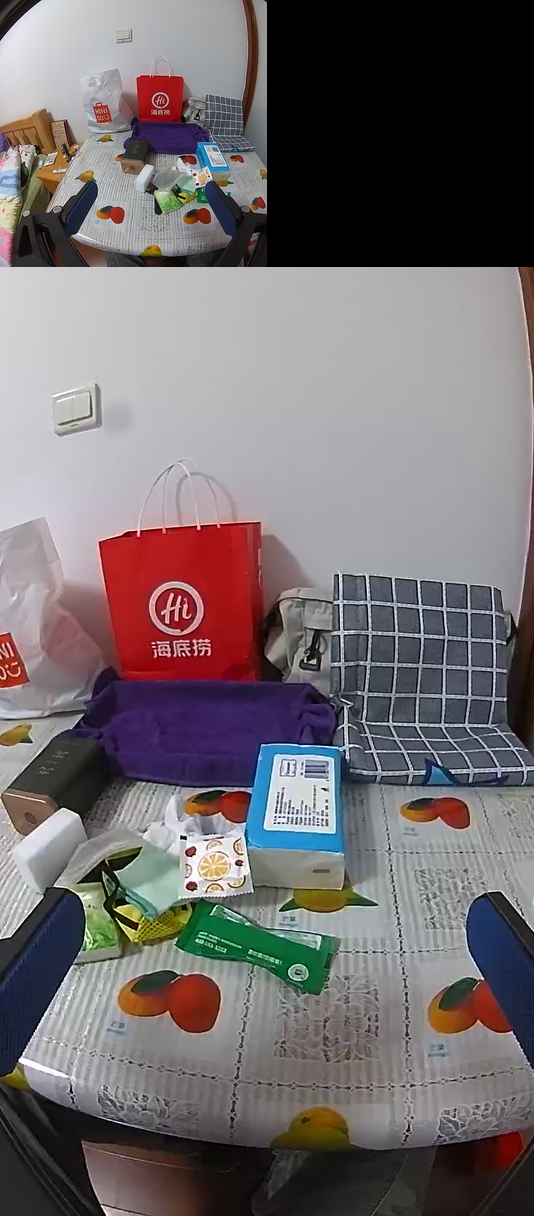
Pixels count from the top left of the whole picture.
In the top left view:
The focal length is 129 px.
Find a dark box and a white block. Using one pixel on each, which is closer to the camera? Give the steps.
Dark box: at (135, 156), depth ~ 42.1 cm
White block: at (144, 181), depth ~ 35.6 cm
Depths: 35.6 < 42.1
Closer: white block
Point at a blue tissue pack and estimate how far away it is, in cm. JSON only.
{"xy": [212, 159], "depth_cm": 41.1}
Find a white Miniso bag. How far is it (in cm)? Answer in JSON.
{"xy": [106, 107], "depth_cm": 53.7}
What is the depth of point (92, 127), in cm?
64.1
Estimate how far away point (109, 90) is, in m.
0.504
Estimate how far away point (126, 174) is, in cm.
43.7
